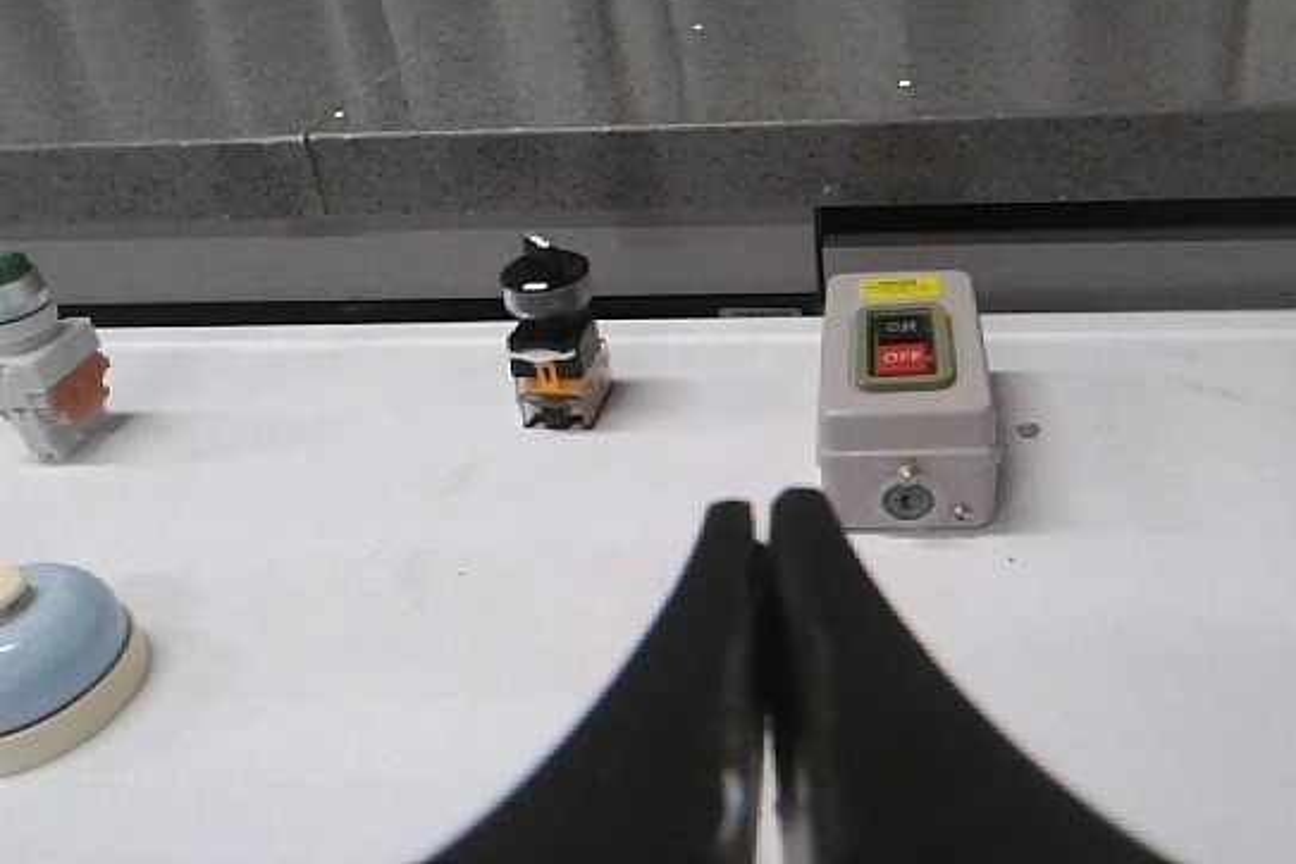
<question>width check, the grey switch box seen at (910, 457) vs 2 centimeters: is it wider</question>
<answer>Yes.</answer>
